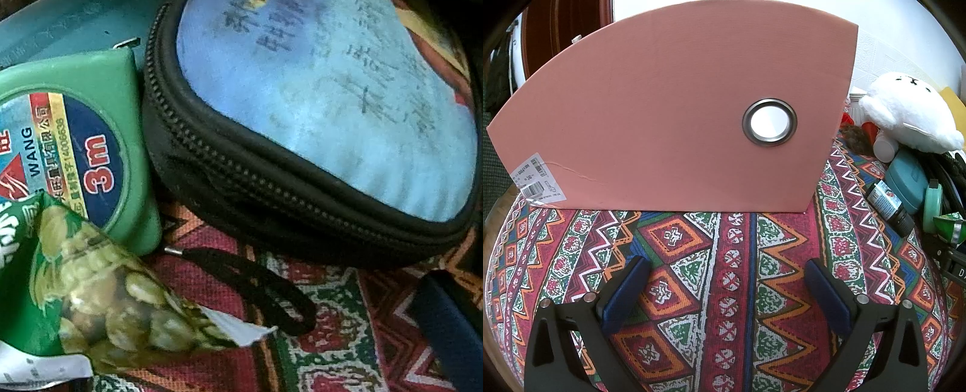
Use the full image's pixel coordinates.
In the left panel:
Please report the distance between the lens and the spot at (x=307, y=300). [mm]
Its depth is about 117 millimetres.

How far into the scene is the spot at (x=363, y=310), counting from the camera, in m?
Around 0.116 metres.

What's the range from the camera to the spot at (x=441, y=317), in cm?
I'd say 9.6 centimetres.

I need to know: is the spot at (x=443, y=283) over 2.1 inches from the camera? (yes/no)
Yes.

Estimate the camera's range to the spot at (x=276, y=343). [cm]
The depth is 11.0 centimetres.

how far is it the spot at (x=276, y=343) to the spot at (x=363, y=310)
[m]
Looks like 0.028 metres.

